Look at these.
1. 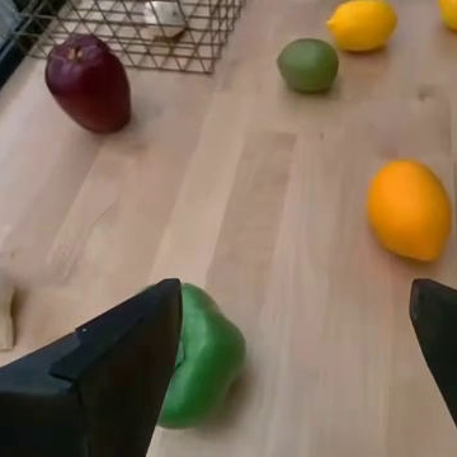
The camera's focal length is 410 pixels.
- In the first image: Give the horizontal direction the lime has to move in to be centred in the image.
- Left.
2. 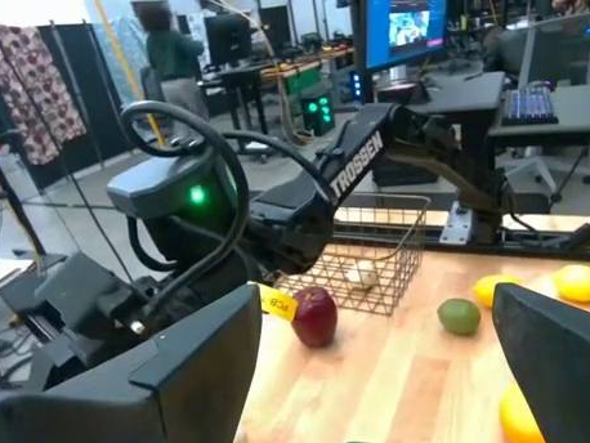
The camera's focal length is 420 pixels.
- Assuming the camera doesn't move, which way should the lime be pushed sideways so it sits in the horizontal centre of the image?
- Left.
